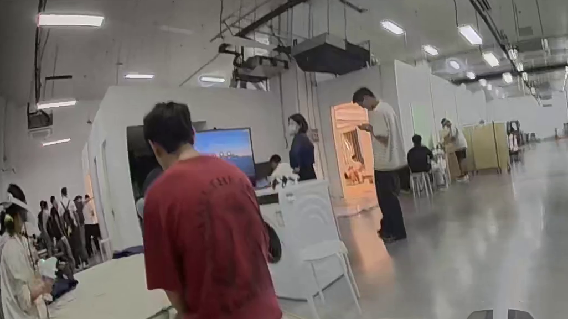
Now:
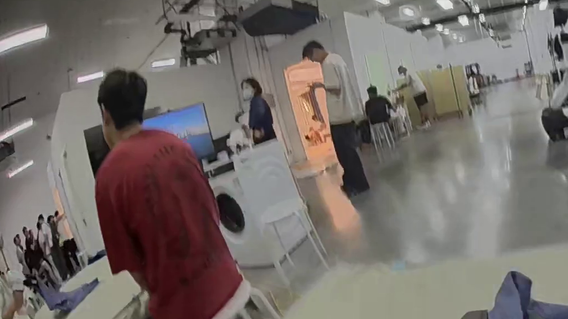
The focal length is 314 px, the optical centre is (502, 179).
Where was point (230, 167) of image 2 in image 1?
[274, 198]
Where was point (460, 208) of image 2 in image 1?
[497, 267]
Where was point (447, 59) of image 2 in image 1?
[489, 114]
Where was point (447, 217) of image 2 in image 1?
[477, 273]
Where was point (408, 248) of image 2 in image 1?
[437, 300]
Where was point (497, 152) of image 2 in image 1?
[531, 211]
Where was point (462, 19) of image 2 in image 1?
[506, 76]
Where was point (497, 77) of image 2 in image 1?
[536, 135]
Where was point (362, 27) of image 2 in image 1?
[410, 77]
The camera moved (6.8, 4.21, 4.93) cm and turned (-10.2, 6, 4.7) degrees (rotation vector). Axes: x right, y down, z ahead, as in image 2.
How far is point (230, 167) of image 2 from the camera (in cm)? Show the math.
In image 1: (274, 198)
Lens distortion: too large to triangulate
Estimated depth ≈ 162.0 cm
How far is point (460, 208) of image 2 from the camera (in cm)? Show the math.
In image 1: (497, 267)
Lens distortion: small
Without the rotation = (497, 267) rotated by (10.2, -6, -4.7) degrees = (469, 211)
Parallax in x = 469 - 460 = 9 px, too small to triangulate
Estimated depth ≈ 240.0 cm
